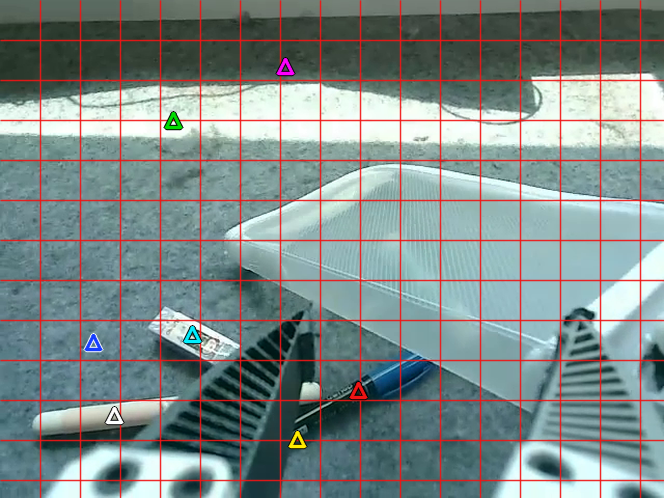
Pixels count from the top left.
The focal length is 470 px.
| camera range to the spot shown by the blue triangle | 27.7cm |
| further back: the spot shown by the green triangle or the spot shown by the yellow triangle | The spot shown by the green triangle |
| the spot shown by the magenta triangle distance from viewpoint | 43.2cm |
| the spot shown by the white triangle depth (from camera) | 24.3cm |
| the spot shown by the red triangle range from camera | 25.4cm |
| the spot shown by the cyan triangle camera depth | 26.5cm |
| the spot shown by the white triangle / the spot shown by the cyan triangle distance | 5.5cm |
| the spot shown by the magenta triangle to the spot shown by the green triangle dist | 11.6cm |
